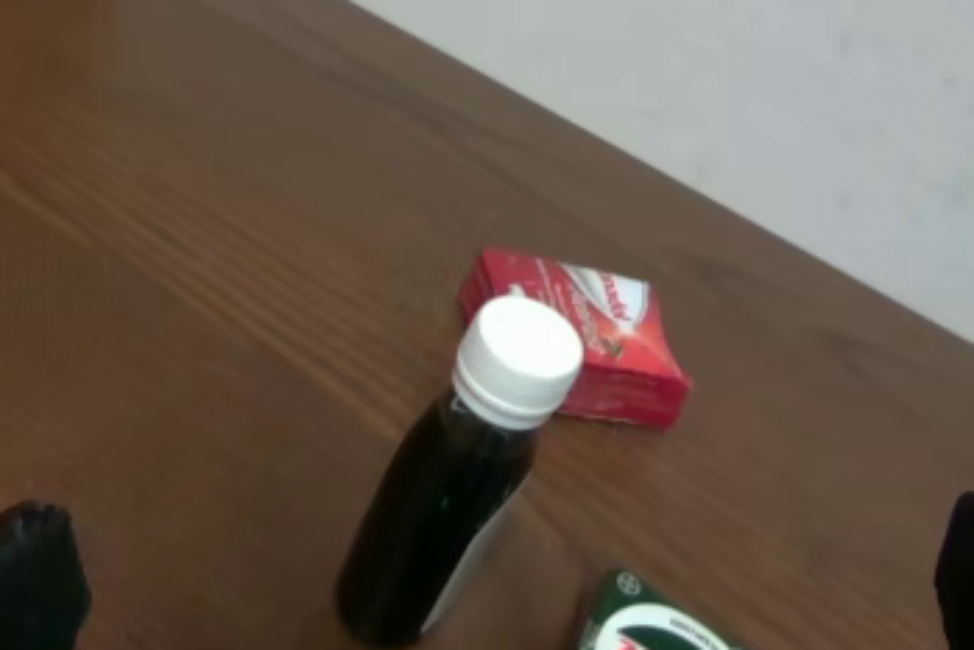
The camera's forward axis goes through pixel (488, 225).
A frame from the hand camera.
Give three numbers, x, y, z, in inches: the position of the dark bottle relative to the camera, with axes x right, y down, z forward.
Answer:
-0.3, 2.4, 9.0
